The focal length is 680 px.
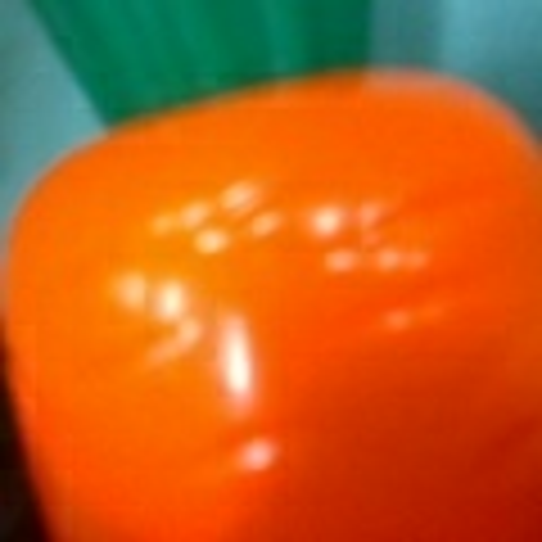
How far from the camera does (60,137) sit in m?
0.16

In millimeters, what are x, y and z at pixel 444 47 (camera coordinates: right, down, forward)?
(35, -57, 161)

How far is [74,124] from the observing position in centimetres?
16.2

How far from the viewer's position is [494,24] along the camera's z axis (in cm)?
16.1

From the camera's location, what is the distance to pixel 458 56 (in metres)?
0.16

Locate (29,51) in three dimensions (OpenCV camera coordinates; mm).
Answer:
(-61, -56, 162)

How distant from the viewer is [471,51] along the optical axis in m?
0.16

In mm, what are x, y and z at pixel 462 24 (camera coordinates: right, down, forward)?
(39, -62, 161)

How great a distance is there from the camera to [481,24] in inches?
6.33

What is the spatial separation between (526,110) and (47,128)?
0.364 ft

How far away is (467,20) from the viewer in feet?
0.53

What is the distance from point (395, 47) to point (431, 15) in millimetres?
11

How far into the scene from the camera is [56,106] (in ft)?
0.53

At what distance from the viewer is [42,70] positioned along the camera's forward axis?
0.16m
